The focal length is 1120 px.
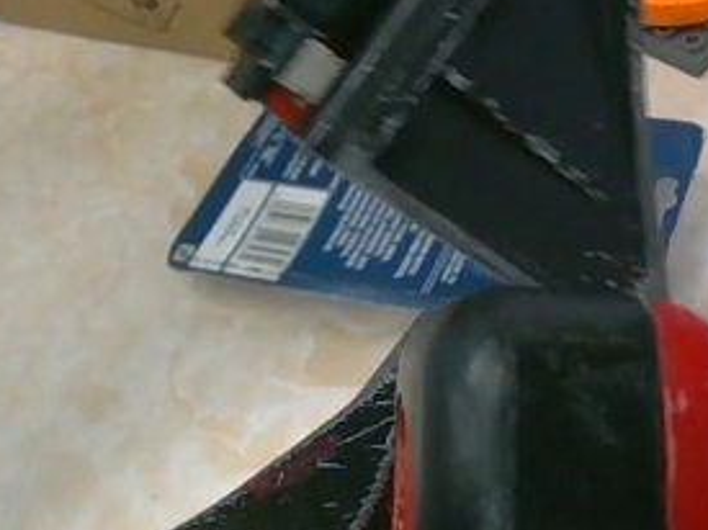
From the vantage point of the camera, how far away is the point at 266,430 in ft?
1.401

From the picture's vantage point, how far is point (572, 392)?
0.073 m

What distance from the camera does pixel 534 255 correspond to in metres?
0.209

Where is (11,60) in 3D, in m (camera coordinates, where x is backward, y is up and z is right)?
(-0.621, 0.108, -0.174)

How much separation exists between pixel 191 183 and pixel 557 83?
339mm

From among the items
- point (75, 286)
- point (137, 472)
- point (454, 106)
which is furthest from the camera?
point (75, 286)

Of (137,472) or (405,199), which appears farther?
(137,472)

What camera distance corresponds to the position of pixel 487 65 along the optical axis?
19.5 cm

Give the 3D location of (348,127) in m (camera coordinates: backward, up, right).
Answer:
(-0.182, 0.022, 0.000)

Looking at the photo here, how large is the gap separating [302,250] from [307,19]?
10.03 inches

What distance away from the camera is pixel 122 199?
527 millimetres

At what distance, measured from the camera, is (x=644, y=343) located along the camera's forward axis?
0.074m

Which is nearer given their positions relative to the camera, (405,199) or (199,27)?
(405,199)

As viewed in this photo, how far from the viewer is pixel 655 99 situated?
0.473m

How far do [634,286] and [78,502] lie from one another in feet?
0.907

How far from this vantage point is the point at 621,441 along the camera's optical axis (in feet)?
0.236

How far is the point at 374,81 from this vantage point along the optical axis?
180 mm

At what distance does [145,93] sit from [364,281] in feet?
0.672

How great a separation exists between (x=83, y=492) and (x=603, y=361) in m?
0.386

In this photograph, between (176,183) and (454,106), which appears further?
(176,183)

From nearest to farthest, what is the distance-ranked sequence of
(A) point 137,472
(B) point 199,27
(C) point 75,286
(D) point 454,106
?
(D) point 454,106 → (A) point 137,472 → (C) point 75,286 → (B) point 199,27

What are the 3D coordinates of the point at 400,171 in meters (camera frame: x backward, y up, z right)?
(-0.196, 0.016, 0.009)
